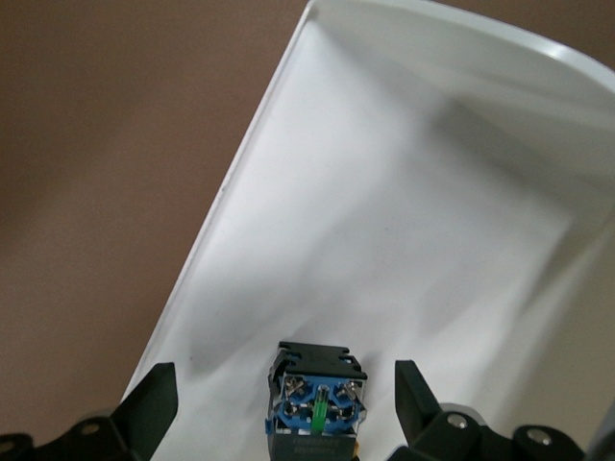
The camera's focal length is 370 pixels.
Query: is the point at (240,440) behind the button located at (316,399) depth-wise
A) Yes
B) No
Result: A
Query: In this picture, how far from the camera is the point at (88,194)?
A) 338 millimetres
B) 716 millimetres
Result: A
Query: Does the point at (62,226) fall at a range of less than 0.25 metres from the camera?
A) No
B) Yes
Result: A
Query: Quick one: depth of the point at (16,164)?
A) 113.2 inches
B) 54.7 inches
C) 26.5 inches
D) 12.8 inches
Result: D
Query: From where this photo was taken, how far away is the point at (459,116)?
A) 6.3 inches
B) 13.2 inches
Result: A
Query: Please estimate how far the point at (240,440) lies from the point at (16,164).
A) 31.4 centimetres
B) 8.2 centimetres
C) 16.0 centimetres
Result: A
